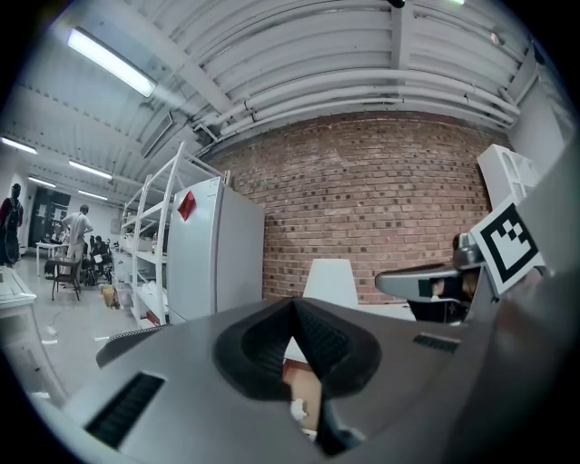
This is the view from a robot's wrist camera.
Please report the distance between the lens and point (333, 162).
About 110.4 centimeters.
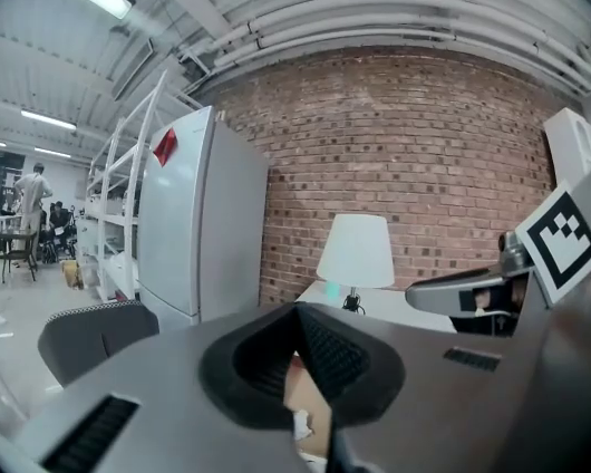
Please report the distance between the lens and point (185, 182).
About 56.0 centimeters.
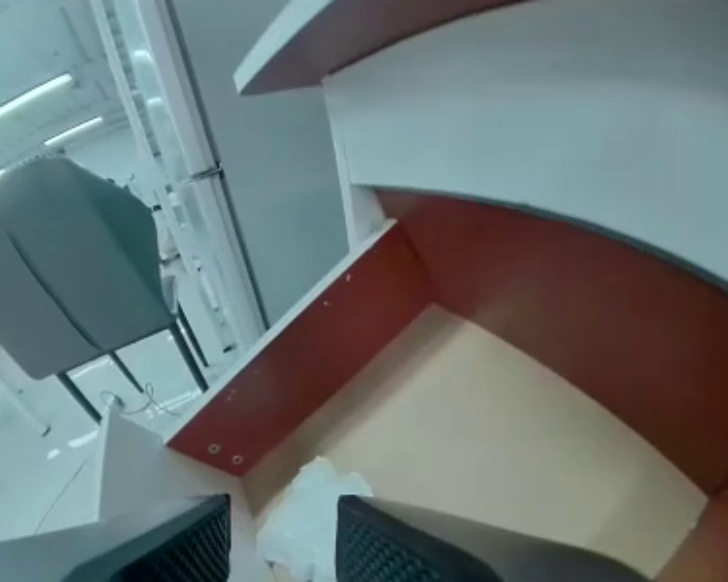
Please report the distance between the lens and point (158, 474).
About 15.2 centimeters.
